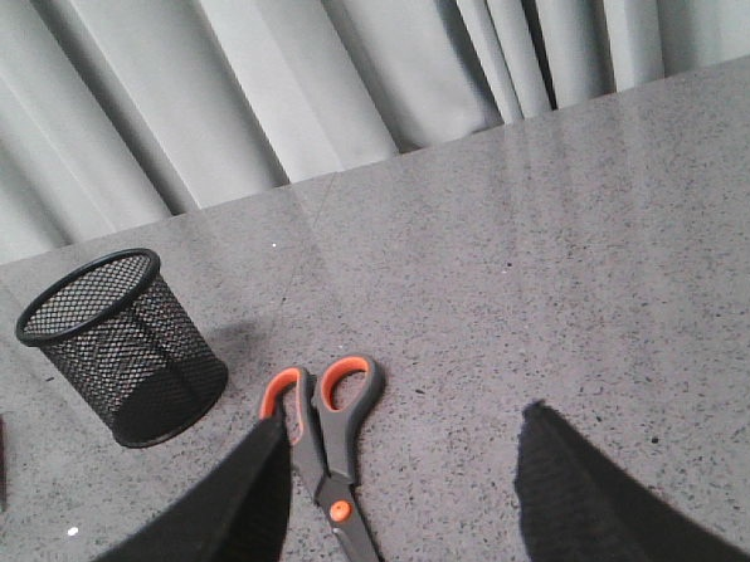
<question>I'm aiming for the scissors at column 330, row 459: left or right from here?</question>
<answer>Left.</answer>
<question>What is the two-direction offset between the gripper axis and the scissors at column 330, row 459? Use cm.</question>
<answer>Left 3.8 cm; down 12.2 cm.</answer>
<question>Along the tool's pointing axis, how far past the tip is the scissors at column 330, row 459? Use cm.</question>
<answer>16.8 cm.</answer>
